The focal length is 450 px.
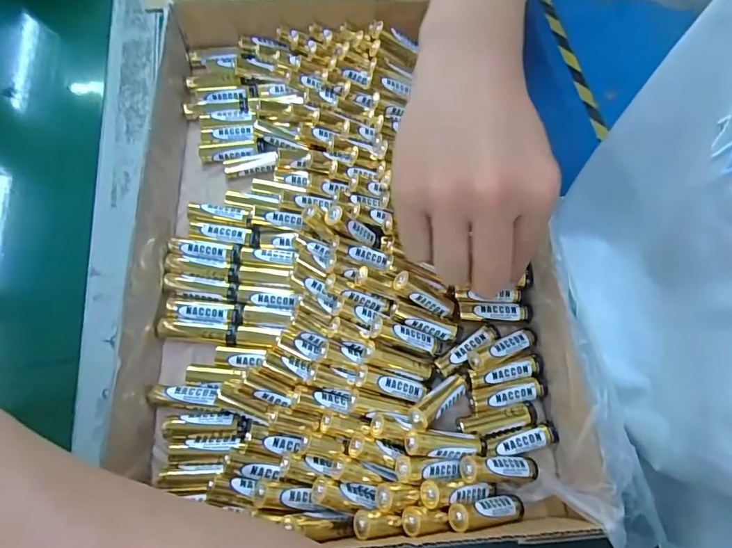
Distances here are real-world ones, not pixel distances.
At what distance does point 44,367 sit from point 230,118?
0.288m

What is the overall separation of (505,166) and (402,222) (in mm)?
61

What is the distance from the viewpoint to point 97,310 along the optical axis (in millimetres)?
306

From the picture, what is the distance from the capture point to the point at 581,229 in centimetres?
35.9

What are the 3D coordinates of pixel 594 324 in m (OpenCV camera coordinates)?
(0.179, 0.039, 0.349)

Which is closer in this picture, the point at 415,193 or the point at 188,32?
the point at 415,193

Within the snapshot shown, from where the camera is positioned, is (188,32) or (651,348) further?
(188,32)

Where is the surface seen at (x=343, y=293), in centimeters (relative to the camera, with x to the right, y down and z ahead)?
(-1.4, 1.2, 28.1)

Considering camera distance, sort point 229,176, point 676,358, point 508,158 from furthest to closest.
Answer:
1. point 229,176
2. point 676,358
3. point 508,158

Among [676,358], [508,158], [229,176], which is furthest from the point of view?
[229,176]

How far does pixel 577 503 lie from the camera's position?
0.783 feet

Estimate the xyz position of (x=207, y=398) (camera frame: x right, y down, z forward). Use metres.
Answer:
(-0.095, 0.075, 0.269)

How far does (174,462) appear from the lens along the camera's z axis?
0.257 metres

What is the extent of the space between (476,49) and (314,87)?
161 millimetres

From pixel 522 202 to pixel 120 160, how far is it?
0.306 m

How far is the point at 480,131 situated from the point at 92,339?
0.909 feet

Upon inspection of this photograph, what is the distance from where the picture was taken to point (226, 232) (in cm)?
31.3

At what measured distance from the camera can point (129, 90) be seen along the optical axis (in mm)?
380

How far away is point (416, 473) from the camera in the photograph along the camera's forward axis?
0.241 meters

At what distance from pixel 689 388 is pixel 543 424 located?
0.090 metres

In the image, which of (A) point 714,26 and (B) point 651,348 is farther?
(B) point 651,348

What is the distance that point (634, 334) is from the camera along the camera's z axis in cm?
32.3

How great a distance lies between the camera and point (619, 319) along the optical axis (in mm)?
335
